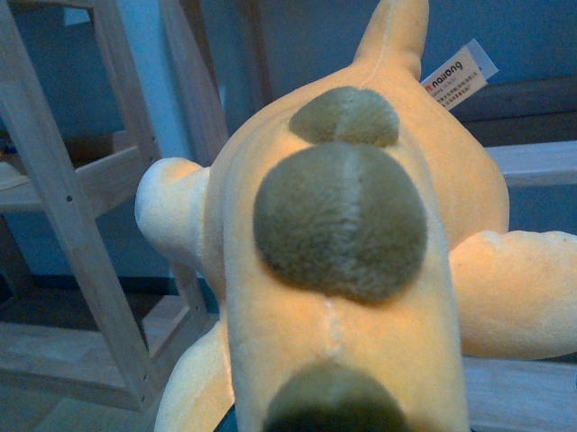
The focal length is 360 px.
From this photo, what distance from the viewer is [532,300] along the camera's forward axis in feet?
0.343

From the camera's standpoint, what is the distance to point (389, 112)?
0.226ft

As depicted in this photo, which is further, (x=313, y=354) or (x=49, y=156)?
(x=49, y=156)

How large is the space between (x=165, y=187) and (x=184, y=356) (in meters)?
0.067

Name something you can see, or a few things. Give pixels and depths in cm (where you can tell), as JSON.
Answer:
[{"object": "plush toy", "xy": [343, 271], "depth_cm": 5.7}, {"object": "white paper tag", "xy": [459, 74]}]

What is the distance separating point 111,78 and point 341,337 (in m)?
0.706

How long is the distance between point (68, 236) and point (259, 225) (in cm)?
57.7

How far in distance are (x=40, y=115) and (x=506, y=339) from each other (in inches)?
23.15

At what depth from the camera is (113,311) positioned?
60.9 centimetres

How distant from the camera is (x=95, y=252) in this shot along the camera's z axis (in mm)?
574

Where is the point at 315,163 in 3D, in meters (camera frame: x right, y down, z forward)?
(0.005, -0.010, 0.061)

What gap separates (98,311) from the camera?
59.0 cm

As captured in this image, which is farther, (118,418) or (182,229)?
(118,418)

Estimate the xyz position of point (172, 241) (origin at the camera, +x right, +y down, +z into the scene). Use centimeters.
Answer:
(-4.4, 0.8, 13.5)

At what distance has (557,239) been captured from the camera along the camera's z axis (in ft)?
0.377

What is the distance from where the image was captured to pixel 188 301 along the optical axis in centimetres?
79.9

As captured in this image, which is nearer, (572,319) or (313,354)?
(313,354)

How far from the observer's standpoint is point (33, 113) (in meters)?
0.483
